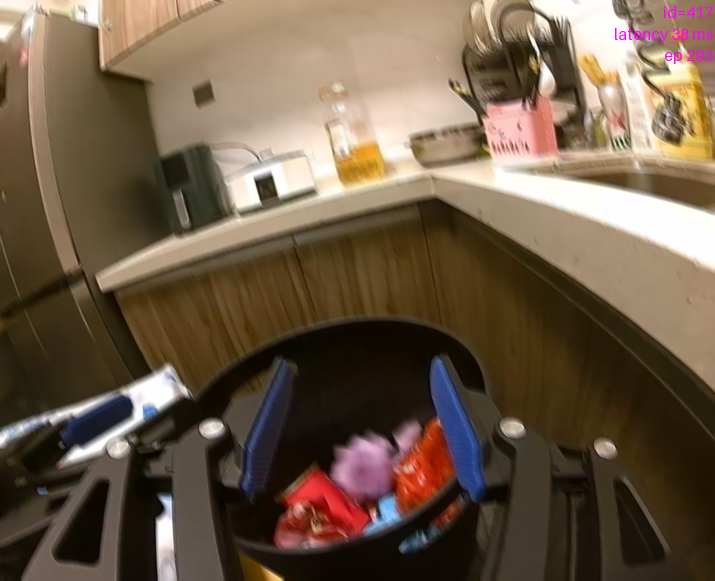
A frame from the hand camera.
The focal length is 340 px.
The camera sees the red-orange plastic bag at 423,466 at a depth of 25 centimeters.
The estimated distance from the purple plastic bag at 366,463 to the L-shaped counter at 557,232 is 27 centimeters.
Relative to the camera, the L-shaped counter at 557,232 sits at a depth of 20 centimeters.
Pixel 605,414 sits 20 centimeters from the camera.
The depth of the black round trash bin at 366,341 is 30 centimeters.
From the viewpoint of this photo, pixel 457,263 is 72 centimeters away.
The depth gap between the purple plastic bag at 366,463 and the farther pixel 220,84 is 76 centimeters.
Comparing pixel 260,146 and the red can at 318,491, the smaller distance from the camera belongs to the red can at 318,491.
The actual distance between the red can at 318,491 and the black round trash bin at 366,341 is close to 15 centimeters.
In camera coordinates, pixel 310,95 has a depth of 109 centimeters.
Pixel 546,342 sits 32 centimeters from the camera.
